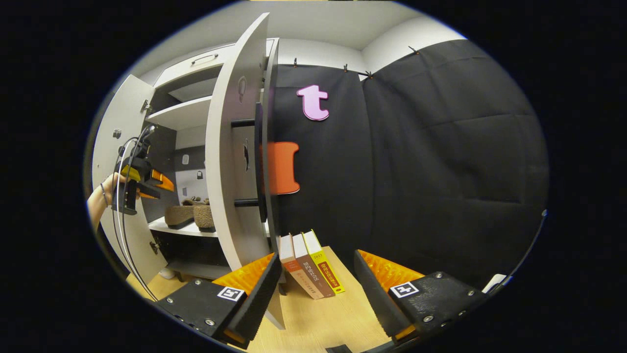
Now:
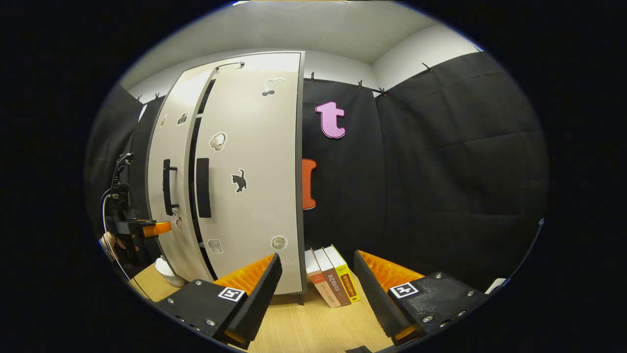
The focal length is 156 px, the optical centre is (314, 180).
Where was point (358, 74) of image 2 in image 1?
[345, 60]
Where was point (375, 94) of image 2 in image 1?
[361, 77]
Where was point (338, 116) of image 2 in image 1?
[321, 99]
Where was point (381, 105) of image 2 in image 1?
[367, 87]
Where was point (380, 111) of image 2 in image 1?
[366, 93]
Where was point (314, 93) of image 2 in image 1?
[296, 77]
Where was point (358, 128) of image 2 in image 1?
[343, 110]
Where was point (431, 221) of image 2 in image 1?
[423, 206]
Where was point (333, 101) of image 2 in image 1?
[316, 84]
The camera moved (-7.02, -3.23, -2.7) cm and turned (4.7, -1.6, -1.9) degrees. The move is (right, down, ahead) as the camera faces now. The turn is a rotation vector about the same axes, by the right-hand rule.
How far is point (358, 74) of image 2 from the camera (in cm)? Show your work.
Match in image 1: (345, 60)
Lens distortion: too large to triangulate
Estimated depth ~ 153.9 cm
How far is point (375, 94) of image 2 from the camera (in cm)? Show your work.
Match in image 1: (361, 77)
Lens distortion: too large to triangulate
Estimated depth ~ 106.6 cm
